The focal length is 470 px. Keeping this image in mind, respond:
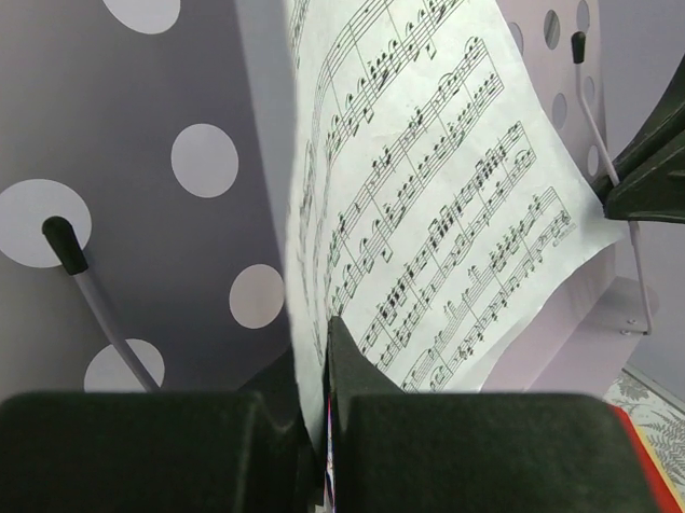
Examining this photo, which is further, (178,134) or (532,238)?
(532,238)

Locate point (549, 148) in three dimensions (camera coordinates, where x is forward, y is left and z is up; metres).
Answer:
(0.235, -0.104, 0.054)

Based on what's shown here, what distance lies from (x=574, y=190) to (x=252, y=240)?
7.33 inches

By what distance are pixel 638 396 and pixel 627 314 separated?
63.4cm

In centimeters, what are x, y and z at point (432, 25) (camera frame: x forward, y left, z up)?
(17.8, -3.4, 8.8)

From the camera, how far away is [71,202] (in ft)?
0.343

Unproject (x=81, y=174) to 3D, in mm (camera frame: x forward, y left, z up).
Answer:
(105, 60, 19)

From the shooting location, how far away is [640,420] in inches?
30.55

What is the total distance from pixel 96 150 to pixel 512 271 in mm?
192

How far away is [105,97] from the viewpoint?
0.107m

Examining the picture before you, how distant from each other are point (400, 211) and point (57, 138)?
0.117 m

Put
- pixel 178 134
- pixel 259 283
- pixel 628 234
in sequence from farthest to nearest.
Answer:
pixel 628 234 > pixel 259 283 > pixel 178 134

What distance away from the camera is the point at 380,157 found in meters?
0.169

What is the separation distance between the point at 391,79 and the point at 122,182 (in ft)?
0.333

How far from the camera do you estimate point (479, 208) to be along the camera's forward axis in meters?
0.210

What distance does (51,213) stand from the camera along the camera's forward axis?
102 mm

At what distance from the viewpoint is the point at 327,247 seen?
0.488 ft

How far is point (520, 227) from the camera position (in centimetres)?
23.0

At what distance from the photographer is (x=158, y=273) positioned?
0.121 m

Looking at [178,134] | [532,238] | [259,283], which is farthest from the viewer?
[532,238]

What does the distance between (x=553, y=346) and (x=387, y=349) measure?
0.158m

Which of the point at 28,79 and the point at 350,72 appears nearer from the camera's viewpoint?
the point at 28,79

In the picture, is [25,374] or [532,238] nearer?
[25,374]
